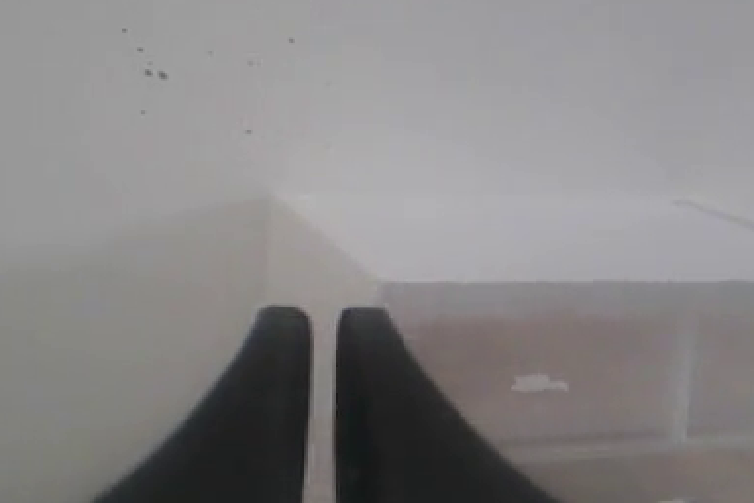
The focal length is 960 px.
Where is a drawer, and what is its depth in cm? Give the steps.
Location: (562, 378)
Opposite edges: (540, 317), (543, 441)
Apparent size = sqrt((543 - 540)^2 + (441 - 317)^2) = 124 px
True size ≈ 6.7 cm
Depth = focal length * true size / apparent size = 960 * 6.7 / 124 = 51.9 cm
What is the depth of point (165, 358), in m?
0.629
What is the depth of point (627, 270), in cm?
50.8
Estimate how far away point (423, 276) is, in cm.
46.7
